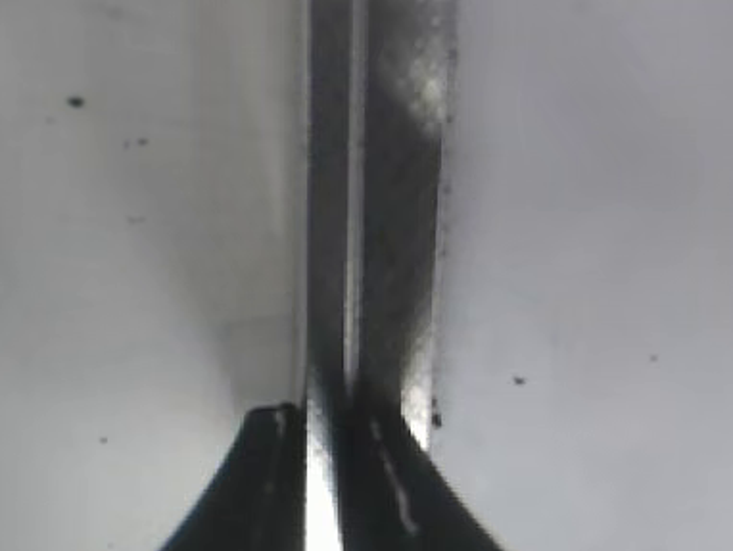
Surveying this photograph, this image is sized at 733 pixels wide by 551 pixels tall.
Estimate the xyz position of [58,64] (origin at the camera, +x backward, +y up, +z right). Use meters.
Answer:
(-0.108, 0.025, -0.036)

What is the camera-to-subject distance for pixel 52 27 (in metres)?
0.107

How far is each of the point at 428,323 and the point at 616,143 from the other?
0.032 metres

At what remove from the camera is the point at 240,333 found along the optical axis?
12.4 cm

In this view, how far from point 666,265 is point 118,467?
0.255 ft

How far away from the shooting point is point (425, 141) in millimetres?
115

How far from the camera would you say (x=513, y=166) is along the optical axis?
0.117 meters

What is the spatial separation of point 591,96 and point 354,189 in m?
0.030

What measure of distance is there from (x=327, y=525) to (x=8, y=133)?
69 mm

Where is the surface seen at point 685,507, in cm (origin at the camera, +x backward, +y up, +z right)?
(-14.0, -3.2, 4.5)

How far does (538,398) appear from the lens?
0.130 meters

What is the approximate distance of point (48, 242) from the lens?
0.116m

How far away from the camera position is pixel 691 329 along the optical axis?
0.129 metres

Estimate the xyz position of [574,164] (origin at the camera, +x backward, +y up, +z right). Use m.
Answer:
(-0.118, 0.014, 0.025)

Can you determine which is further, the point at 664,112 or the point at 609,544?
the point at 609,544

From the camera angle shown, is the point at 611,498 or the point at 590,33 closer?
the point at 590,33

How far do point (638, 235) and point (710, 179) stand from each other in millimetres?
11

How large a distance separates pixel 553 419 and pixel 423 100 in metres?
0.048

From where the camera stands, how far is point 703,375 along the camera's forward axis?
13.2 centimetres

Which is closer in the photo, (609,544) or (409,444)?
(409,444)

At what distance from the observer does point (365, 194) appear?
0.116 meters
